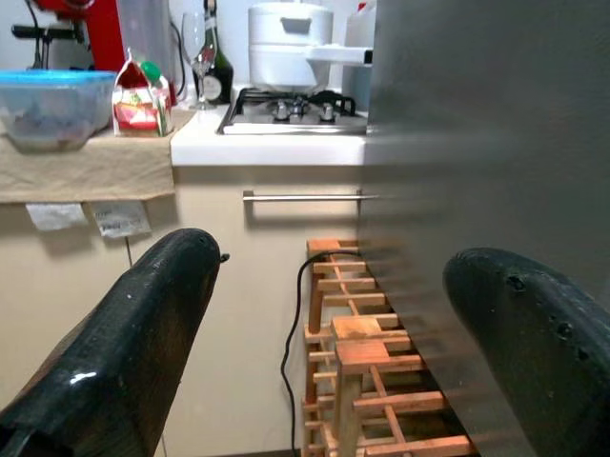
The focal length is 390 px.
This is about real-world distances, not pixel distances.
As the crow flies, the point at <362, 21> to the point at <108, 116> is 59.4 centimeters.
The estimated depth of the point at <595, 145> from the camera is 18.2 centimeters.
The point at <387, 296> sits 47.5 centimeters from the camera.
